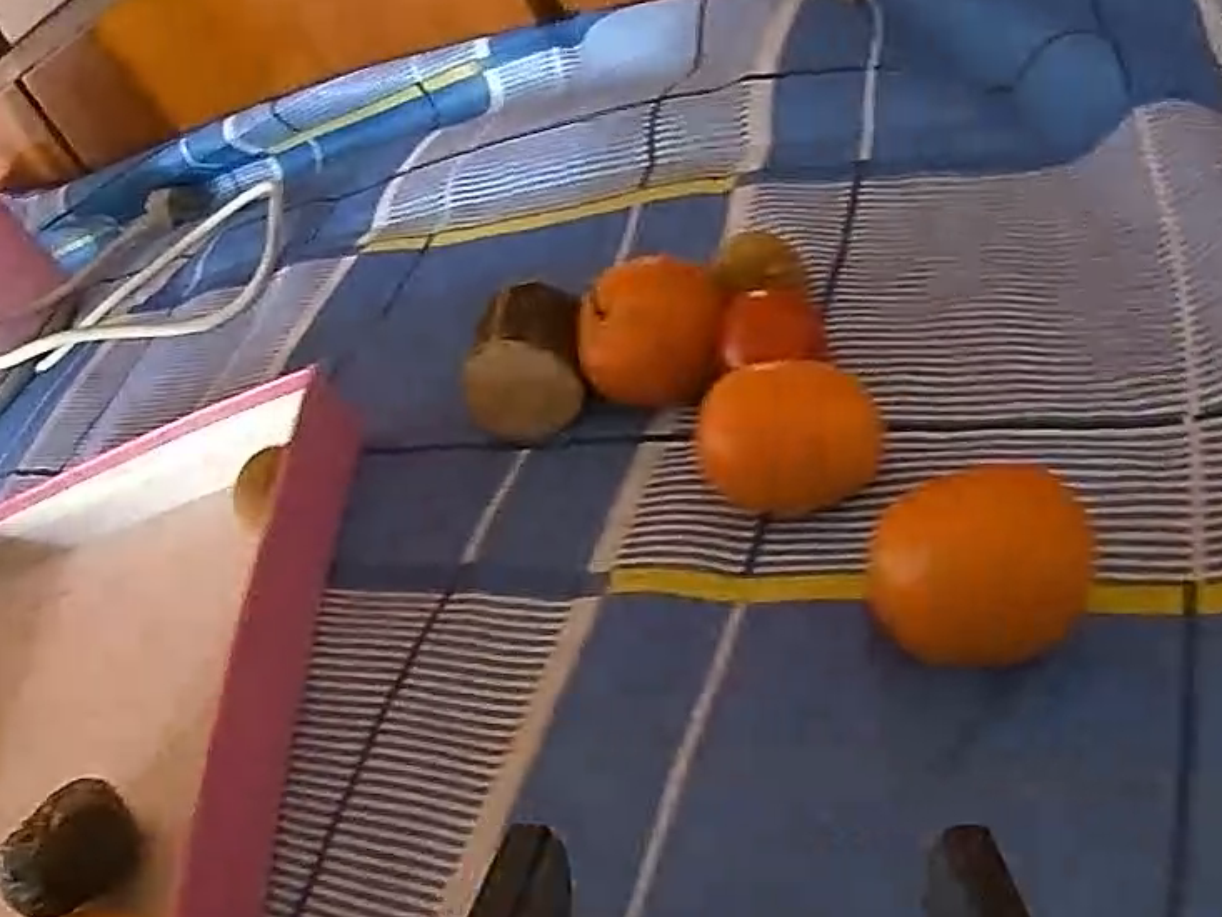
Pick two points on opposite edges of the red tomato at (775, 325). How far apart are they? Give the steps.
Actual size ≈ 2.4 cm
Edge pixels: (720, 332), (823, 320)
Size in the image = sqrt((823 - 720)^2 + (332 - 320)^2) = 104 px
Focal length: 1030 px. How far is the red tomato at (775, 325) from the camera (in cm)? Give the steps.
Depth = focal length * actual size / size in the image = 1030 * 2.4 / 104 = 23.8 cm
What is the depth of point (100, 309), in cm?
46.3
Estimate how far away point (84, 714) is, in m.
0.261
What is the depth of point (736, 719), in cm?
19.7
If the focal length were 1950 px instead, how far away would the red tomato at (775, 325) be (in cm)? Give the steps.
Depth = focal length * actual size / size in the image = 1950 * 2.4 / 104 = 45.0 cm
